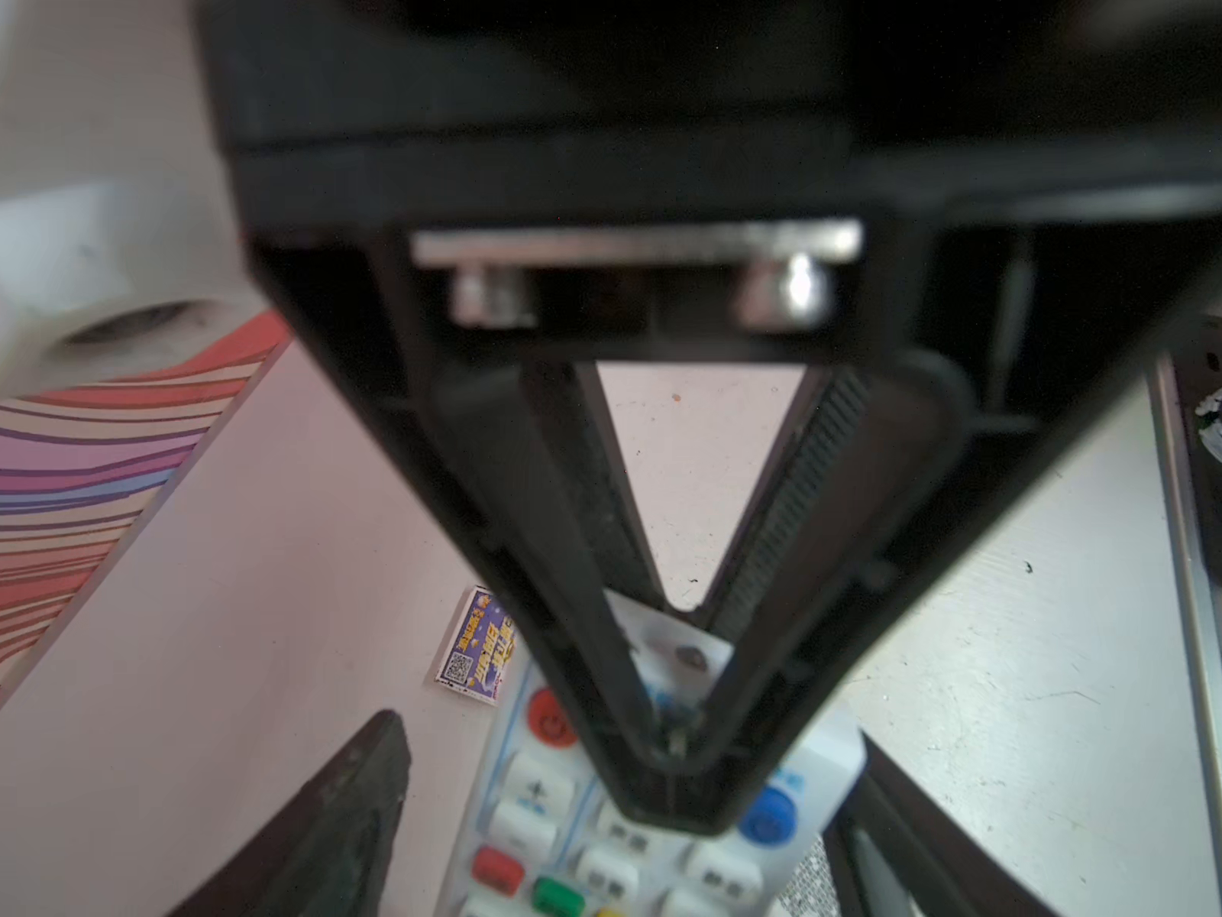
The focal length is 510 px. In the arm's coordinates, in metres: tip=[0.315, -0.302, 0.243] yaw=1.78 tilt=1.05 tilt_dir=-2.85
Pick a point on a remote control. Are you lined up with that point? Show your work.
Remote control: pixel (580, 880)
Where the gripper would land if lowered vertically: (658, 790)
Gap right in the picture ~ -0.004 m
Gap up in the picture ~ -0.018 m
Picture right, in the arm's axes = (cos(yaw), sin(yaw)) = (cos(1.78), sin(1.78)) = (-0.208, 0.978)
Picture up, in the arm's axes = (-sin(yaw), cos(yaw)) = (-0.978, -0.208)
Move = gap right * picture right + gap up * picture up = -0.004 * (-0.208, 0.978) + (-0.018) * (-0.978, -0.208) = (0.018, 0.000) m
Goal = tip + move = (0.315, -0.302) + (0.018, 0.000) = (0.333, -0.302) m
Length of the move = sqrt(0.018**2 + 0.000**2) = 0.018 m
Lined up (within 0.02 m)? 0.018 < 0.02, so yes
